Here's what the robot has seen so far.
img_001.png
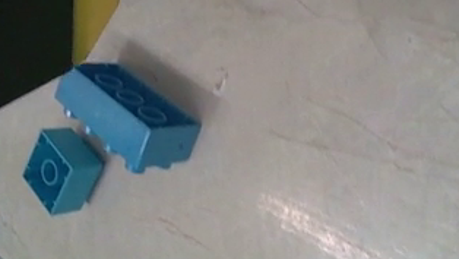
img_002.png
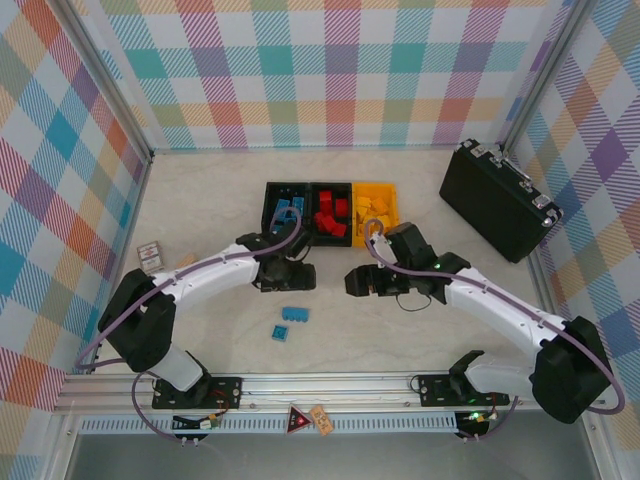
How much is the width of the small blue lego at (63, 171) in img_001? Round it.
I'd put it at 4cm.
